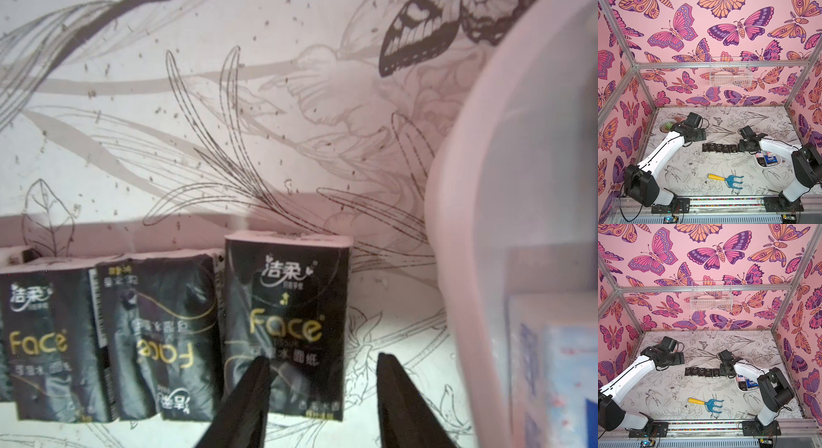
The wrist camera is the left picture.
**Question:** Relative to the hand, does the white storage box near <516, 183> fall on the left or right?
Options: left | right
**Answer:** right

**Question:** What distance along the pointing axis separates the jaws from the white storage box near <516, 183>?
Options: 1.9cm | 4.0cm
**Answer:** 4.0cm

